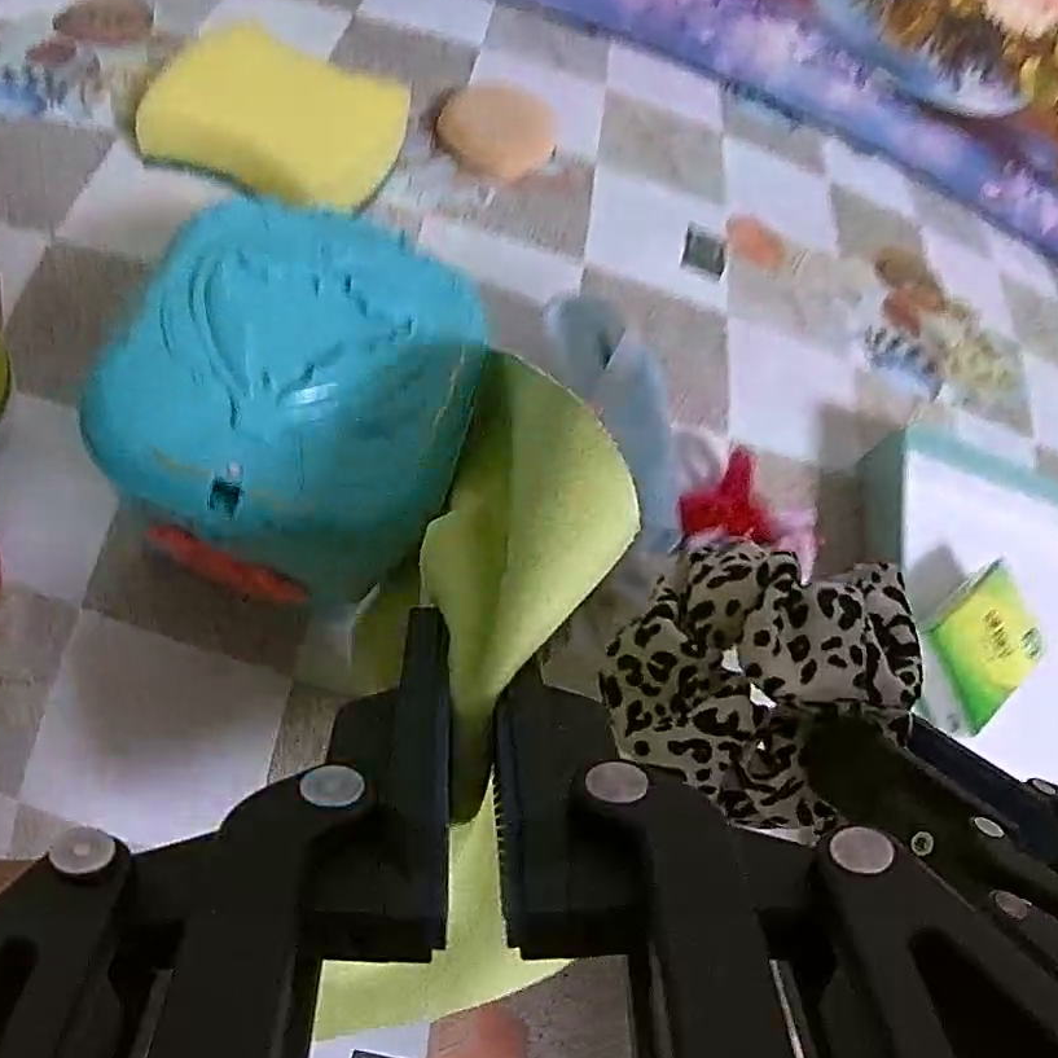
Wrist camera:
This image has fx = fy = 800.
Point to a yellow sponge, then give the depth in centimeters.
[271, 110], 28 cm
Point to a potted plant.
I don't see the potted plant anywhere in the frame.
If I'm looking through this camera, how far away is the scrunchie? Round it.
15 cm
